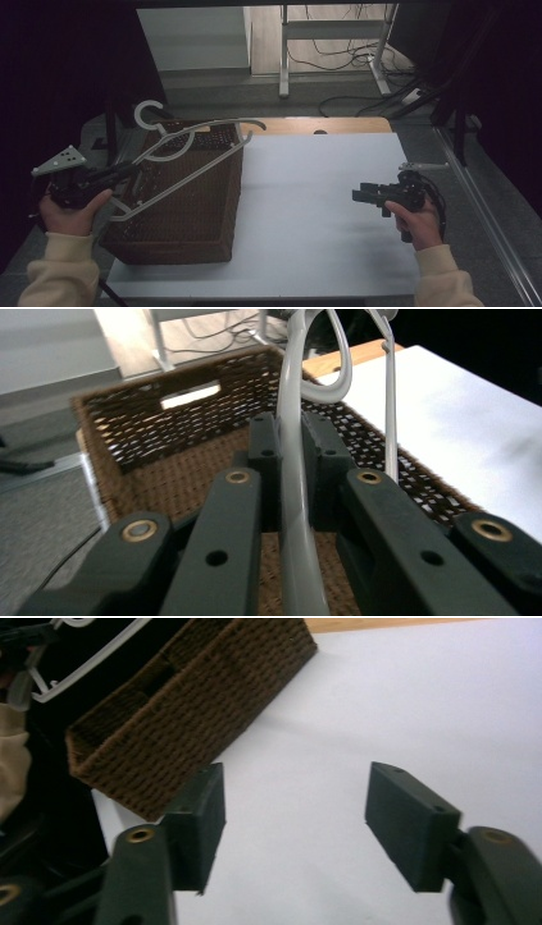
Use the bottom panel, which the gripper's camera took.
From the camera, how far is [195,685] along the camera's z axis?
1.171 ft

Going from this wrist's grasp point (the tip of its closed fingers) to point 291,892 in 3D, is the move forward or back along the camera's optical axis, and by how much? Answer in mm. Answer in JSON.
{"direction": "forward", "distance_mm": 112}

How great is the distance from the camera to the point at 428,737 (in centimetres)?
24.4

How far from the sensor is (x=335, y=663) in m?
0.396

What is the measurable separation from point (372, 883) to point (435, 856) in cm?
13.5

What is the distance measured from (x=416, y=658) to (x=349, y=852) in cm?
24.0

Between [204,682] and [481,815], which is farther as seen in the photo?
[204,682]

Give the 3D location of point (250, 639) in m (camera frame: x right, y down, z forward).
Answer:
(-0.025, -0.181, 0.375)

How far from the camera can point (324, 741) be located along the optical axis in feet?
1.024

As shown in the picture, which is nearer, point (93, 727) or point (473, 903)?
point (473, 903)

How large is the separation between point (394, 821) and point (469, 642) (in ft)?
0.983

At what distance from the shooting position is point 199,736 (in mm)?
382

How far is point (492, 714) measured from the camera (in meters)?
0.226

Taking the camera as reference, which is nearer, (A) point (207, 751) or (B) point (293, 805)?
(B) point (293, 805)

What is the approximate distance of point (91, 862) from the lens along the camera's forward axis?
4.139 feet

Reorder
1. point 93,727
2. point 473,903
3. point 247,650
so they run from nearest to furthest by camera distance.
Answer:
1. point 473,903
2. point 247,650
3. point 93,727

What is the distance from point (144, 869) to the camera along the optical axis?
5.9cm

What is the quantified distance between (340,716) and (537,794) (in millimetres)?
187

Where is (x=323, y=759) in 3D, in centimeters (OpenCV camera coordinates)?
(5.6, -1.4, 29.6)

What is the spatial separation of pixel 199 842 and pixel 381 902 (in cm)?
16.0

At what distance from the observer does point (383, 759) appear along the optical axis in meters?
0.256

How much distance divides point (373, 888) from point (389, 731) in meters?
0.152

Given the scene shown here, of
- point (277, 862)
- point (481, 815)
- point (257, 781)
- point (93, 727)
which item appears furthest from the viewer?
point (93, 727)

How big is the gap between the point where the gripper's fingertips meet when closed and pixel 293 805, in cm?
16.9

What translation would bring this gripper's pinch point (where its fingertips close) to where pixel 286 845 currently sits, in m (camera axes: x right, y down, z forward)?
(0.007, 0.059, 0.142)

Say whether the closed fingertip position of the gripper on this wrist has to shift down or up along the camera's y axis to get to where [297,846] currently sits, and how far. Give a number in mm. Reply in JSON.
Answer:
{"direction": "down", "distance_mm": 58}

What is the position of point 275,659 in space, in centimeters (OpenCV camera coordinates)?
(0.8, -16.4, 40.4)
